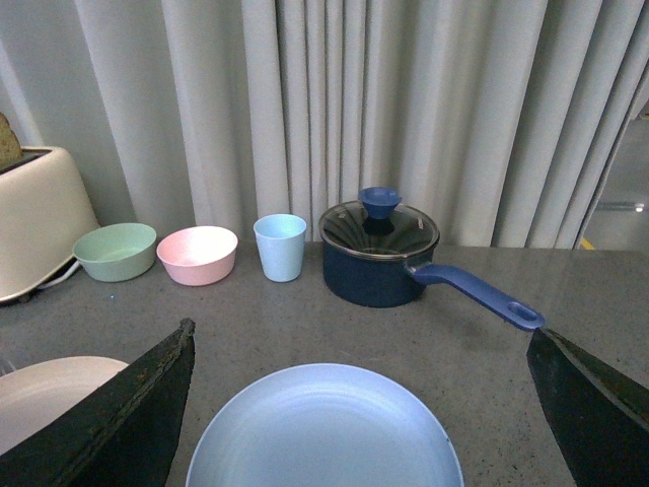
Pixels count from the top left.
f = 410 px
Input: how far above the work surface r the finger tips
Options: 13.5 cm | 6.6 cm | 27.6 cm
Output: 27.6 cm
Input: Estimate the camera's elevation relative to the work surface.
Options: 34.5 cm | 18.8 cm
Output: 34.5 cm
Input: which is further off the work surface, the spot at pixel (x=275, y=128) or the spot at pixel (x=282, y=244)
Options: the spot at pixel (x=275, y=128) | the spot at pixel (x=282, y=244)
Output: the spot at pixel (x=275, y=128)
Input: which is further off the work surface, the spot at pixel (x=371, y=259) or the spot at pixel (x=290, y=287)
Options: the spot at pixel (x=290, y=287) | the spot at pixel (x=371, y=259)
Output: the spot at pixel (x=371, y=259)
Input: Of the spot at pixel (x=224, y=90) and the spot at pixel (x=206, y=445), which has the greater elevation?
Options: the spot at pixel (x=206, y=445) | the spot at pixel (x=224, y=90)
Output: the spot at pixel (x=224, y=90)
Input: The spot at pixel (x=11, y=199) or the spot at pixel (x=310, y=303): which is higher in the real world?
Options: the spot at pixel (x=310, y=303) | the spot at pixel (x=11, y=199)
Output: the spot at pixel (x=11, y=199)
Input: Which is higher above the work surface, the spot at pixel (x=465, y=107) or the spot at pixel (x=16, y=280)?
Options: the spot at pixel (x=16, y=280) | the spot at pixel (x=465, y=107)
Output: the spot at pixel (x=465, y=107)
